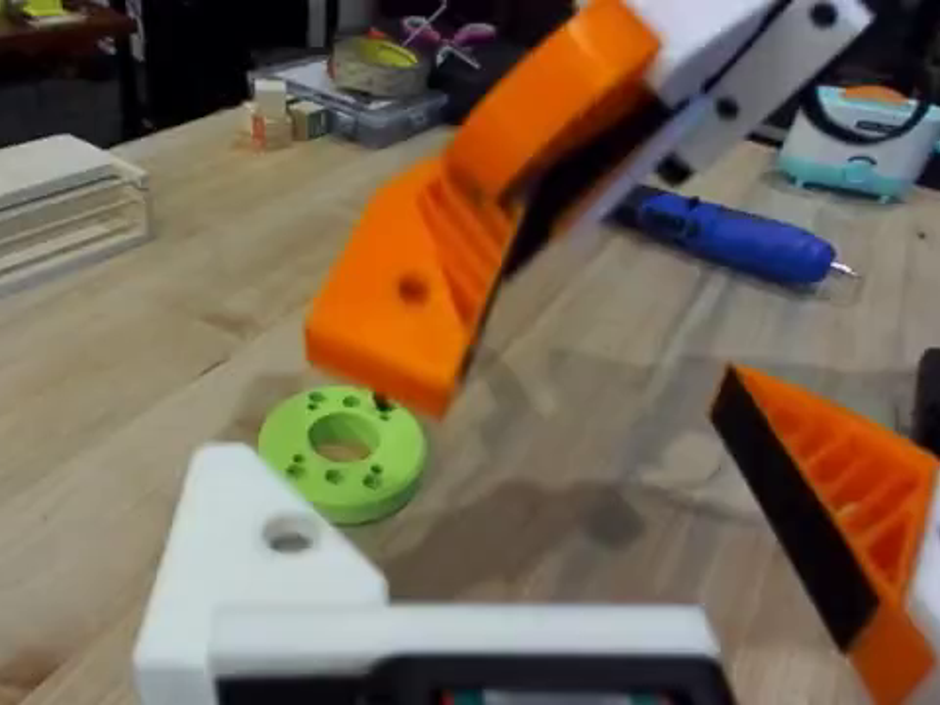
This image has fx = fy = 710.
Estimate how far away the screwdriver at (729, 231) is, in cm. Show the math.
Physical size ≈ 4.6 cm
Edges: (720, 264), (736, 210)
Size in pixels = √((736 - 720)² + (264 - 210)²) = 56 px
Depth = focal length × physical size / size in pixels = 710 × 4.6 / 56 = 58.3 cm
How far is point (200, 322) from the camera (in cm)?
48.0
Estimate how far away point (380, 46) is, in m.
0.82
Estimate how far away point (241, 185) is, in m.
0.65
